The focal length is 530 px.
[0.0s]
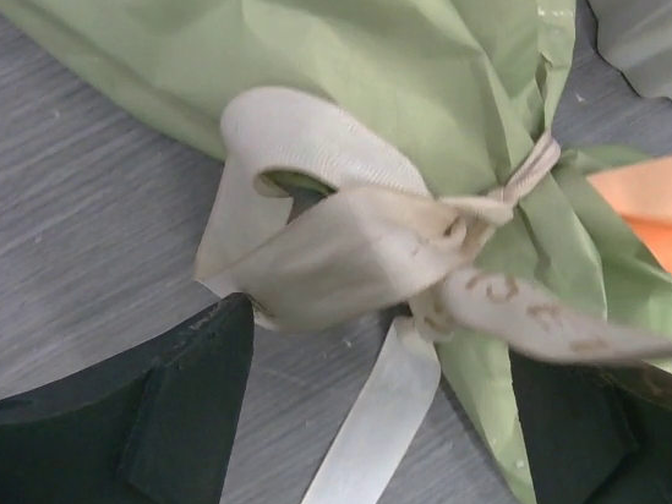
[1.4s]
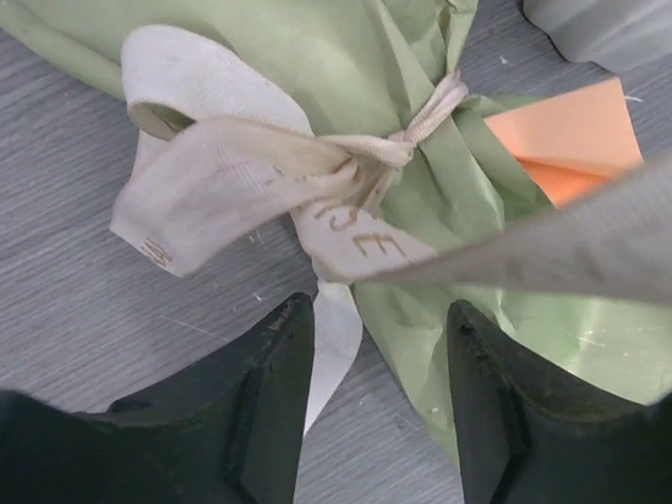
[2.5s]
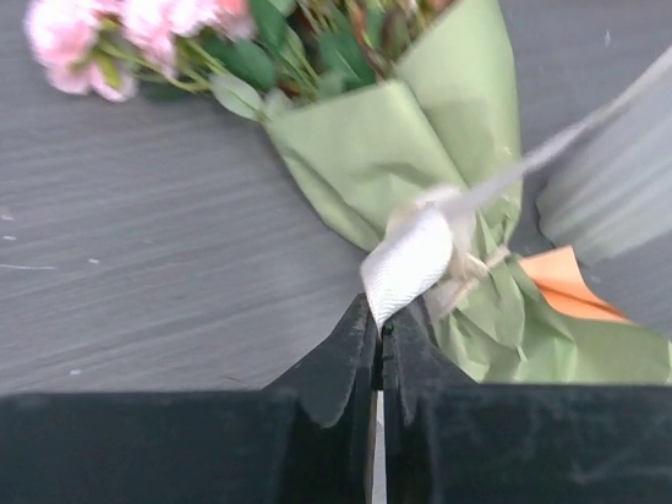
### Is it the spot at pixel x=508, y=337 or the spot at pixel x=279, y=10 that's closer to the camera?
The spot at pixel x=508, y=337.

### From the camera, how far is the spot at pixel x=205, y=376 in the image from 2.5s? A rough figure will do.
Around 355 millimeters.

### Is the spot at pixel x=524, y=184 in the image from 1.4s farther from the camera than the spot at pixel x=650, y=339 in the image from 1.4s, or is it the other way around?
The spot at pixel x=650, y=339 in the image from 1.4s.

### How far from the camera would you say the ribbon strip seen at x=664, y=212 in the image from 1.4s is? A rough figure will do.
Around 65 millimeters.

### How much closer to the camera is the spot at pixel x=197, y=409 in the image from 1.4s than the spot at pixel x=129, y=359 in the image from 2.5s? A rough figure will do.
281 millimeters.

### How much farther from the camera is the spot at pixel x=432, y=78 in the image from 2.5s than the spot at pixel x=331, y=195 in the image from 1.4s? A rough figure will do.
216 millimeters.

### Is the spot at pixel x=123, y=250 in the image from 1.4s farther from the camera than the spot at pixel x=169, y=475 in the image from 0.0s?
Yes.

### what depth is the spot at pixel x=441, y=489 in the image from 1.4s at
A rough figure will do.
Around 217 millimeters.

